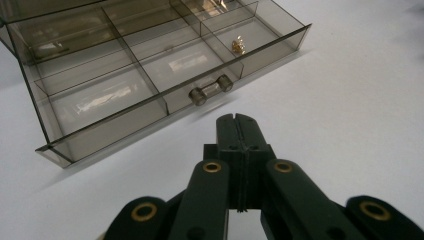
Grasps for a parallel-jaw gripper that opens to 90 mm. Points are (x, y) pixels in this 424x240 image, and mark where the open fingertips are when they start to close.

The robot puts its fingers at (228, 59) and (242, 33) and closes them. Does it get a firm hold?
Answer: Yes

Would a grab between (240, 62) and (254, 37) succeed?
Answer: No

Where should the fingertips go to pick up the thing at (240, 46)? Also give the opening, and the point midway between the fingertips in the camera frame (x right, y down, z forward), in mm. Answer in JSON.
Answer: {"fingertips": [[224, 59], [248, 34]], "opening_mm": 48, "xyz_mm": [25, -74, 217]}

